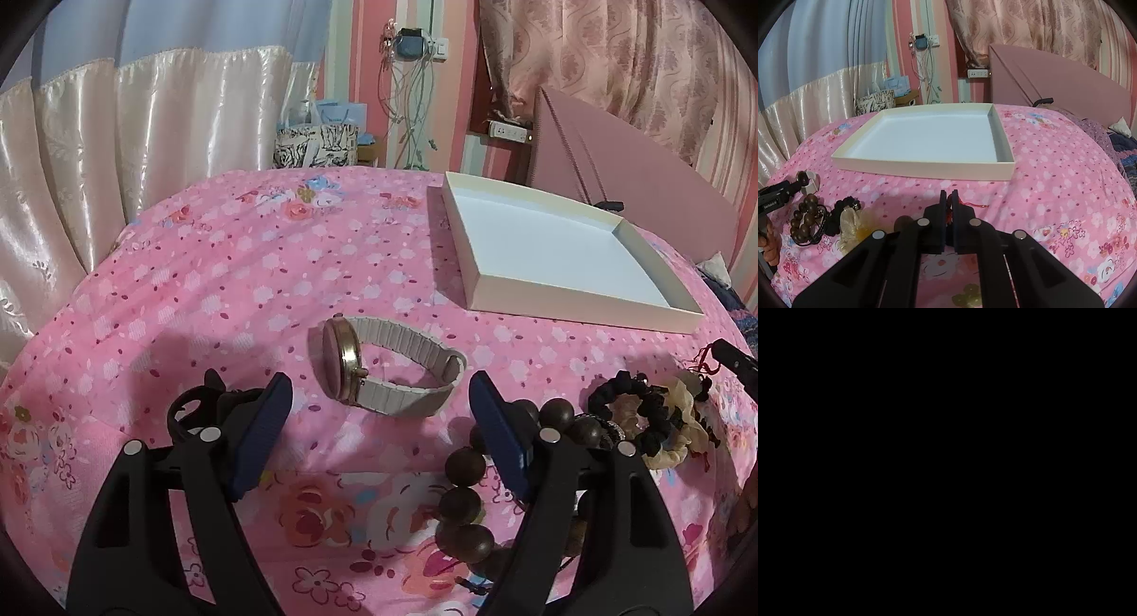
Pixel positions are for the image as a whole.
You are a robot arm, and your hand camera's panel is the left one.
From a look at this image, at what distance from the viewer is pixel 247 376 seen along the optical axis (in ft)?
0.51

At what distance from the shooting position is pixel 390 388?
13.1 centimetres

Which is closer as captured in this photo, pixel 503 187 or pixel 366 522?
pixel 366 522

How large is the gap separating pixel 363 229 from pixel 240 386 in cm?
19.4

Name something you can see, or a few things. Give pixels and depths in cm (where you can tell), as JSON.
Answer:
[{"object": "empty white tray", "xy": [479, 279], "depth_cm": 19.1}, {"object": "wristwatch", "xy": [379, 374]}]

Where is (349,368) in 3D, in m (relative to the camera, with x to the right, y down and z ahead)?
(-0.013, 0.031, 0.134)

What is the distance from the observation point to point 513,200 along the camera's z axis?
37.0 cm

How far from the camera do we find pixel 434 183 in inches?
16.13

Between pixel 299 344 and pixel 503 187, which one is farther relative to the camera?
pixel 503 187

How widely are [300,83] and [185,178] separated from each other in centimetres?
69.7

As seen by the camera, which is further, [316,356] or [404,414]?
[316,356]

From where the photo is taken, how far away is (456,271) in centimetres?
24.6

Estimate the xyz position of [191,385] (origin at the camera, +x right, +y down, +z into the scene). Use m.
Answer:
(-0.109, 0.049, 0.142)

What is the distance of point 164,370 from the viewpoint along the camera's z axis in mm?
136

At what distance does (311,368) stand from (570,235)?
0.36m

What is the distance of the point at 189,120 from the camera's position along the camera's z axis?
34.2 cm

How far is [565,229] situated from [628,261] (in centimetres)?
11.4

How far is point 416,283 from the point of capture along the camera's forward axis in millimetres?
230
